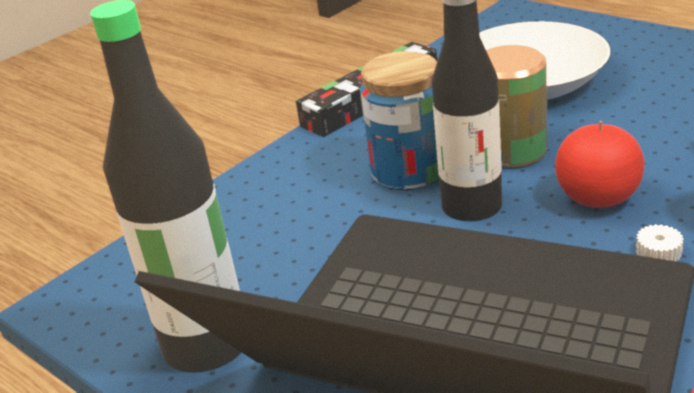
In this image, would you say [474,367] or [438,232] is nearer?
[474,367]

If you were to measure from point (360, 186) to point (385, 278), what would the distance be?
0.582 ft

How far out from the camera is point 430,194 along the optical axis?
91.8cm

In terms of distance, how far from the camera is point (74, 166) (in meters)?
2.536

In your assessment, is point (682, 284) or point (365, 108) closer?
point (682, 284)

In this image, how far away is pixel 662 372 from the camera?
2.171ft

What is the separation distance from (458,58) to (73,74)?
2539 millimetres

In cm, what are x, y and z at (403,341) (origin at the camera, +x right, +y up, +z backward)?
(3.2, -8.0, -50.2)

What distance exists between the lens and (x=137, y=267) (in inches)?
27.47

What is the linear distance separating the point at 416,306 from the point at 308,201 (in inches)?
8.71

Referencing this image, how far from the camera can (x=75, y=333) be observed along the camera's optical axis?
80.2 centimetres

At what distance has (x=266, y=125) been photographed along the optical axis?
2597 mm

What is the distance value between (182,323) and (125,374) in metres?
0.081

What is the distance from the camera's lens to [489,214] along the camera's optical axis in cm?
86.9

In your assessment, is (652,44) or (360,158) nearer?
(360,158)

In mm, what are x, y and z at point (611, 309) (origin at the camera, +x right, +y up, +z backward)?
(213, -90, -725)

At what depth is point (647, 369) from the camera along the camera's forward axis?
66.6 centimetres

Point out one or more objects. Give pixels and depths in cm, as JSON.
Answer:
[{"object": "gear", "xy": [660, 242], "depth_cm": 78.2}, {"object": "laptop", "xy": [461, 300], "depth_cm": 75.7}]
